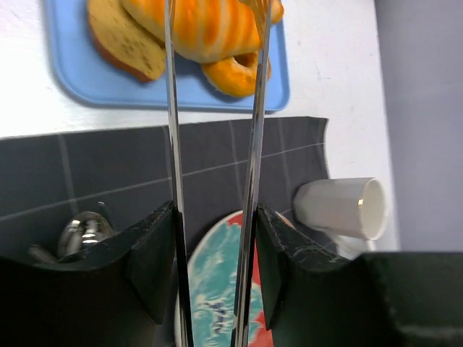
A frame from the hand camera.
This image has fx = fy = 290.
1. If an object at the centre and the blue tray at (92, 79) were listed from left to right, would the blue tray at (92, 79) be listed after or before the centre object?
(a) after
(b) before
b
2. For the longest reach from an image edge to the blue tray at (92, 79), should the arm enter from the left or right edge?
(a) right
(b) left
a
